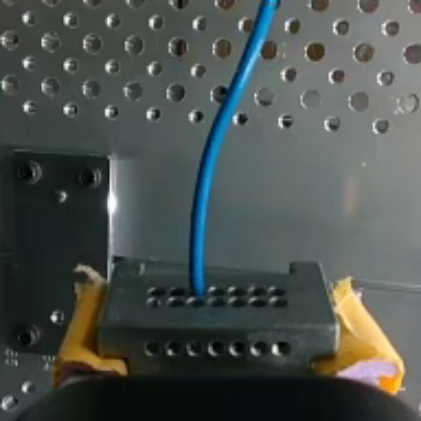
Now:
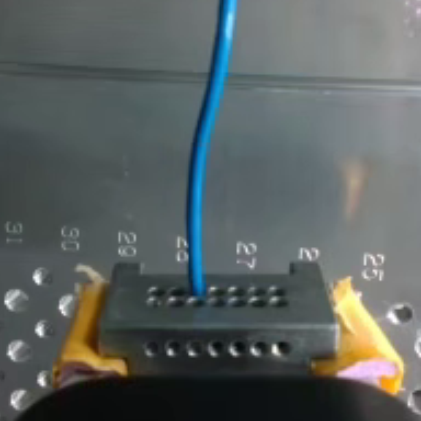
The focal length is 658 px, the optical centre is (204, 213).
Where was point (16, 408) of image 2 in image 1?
out of view
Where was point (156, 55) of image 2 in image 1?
[278, 262]
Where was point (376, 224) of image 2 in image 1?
out of view
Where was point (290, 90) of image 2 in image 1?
[369, 290]
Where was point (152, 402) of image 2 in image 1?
on the gripper
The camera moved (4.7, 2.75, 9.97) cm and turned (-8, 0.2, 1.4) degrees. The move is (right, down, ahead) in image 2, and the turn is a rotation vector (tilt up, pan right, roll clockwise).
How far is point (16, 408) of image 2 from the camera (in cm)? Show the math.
Same point in image 1: out of view, so can't triangulate
Estimated depth ~ 24.6 cm
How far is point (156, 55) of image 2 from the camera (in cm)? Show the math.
Same point in image 1: (278, 262)
Lens distortion: small
Corrected for the turn = (278, 262) rotated by (8, -0.2, -1.4) degrees = (276, 168)
Parallax in x = 276 - 156 = 120 px
Pixels from centre = 276 - 204 = 72 px
Depth = (focal length * move right - pixels from centre * move ahead) / parallax = (658 * 4.7 - 72 * 9.97) / 120 = (3092.6 - 717.84) / 120 = 2374.76 / 120 = 19.8 cm
